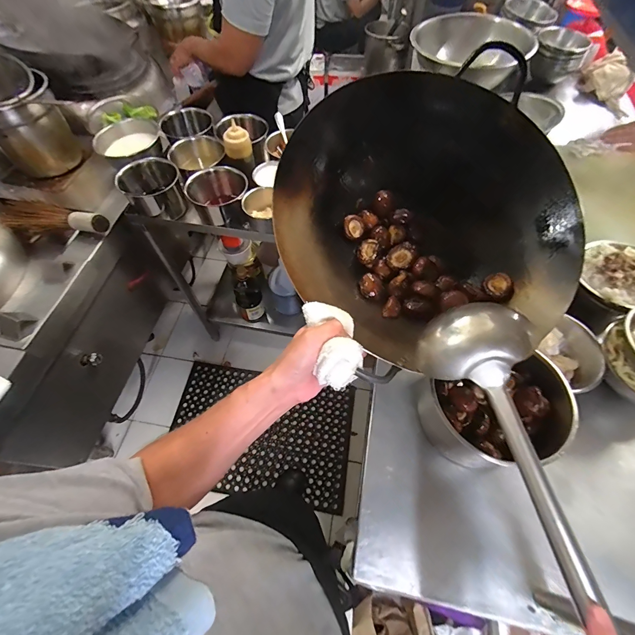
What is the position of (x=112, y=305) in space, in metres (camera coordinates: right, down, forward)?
(-0.594, -0.033, 0.940)

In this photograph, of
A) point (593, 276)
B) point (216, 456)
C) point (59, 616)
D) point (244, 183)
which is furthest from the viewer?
point (244, 183)

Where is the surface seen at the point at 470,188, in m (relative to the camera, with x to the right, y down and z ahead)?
(0.258, -0.217, 0.545)

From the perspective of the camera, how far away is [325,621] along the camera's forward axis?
31.8 centimetres

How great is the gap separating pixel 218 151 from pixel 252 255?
46.2cm

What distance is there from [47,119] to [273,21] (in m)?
0.655

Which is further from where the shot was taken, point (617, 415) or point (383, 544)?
point (617, 415)

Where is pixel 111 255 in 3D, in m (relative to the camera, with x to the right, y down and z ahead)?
(-0.564, -0.169, 0.885)

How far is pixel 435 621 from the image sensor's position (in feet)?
2.171

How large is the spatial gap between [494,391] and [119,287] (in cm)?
98.9

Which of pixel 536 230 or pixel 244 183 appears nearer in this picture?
pixel 536 230

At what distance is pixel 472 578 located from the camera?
461mm

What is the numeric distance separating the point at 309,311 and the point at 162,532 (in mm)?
260

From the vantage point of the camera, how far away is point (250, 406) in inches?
14.44

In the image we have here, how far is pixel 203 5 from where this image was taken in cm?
136.2

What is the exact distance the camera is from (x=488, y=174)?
20.90 inches

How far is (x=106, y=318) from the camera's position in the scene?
0.926 metres

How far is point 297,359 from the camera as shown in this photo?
1.168 feet

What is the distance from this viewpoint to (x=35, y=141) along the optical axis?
852 millimetres

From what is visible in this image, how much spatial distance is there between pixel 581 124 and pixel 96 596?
151.6 centimetres

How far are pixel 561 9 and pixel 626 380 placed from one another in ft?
4.177

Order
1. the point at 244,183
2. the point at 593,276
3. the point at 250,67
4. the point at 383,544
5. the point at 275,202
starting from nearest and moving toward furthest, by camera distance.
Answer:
the point at 275,202, the point at 383,544, the point at 593,276, the point at 244,183, the point at 250,67

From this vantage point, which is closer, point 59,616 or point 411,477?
point 59,616
